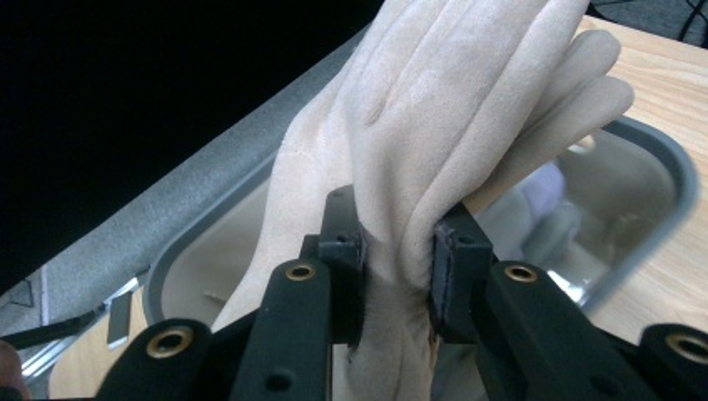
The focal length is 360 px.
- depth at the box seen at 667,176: 17 cm
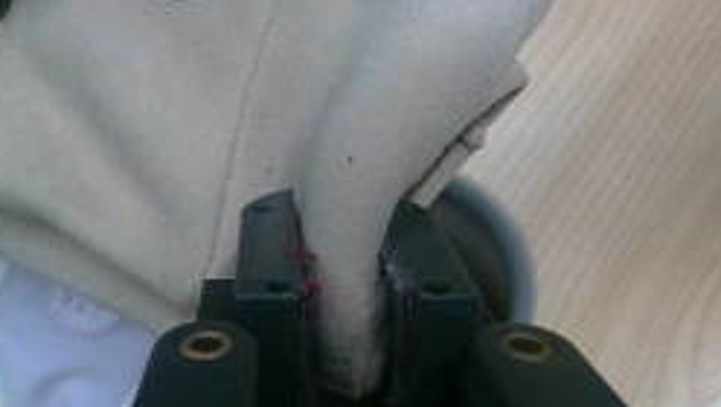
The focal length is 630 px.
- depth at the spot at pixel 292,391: 8 cm
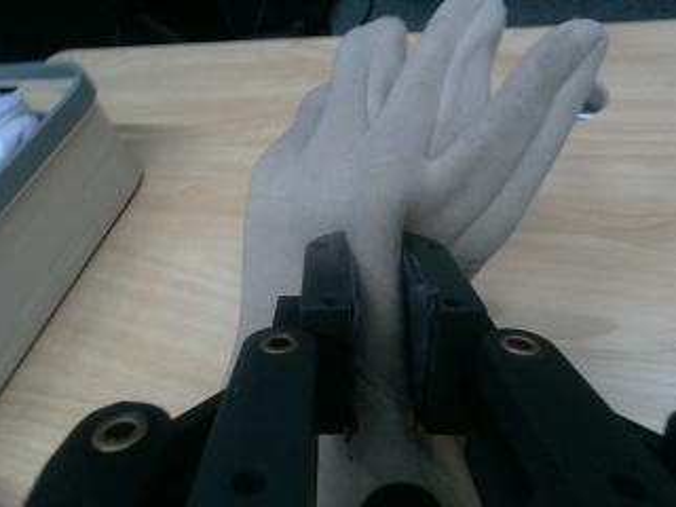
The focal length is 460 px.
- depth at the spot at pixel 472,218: 12 cm
